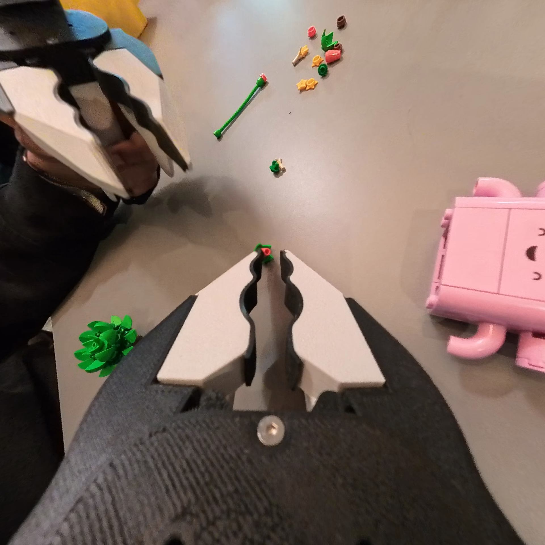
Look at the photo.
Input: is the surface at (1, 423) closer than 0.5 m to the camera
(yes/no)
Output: yes
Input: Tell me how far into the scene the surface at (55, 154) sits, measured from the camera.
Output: It's about 0.11 m away.
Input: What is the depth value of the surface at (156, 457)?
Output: 0.05 m or so.
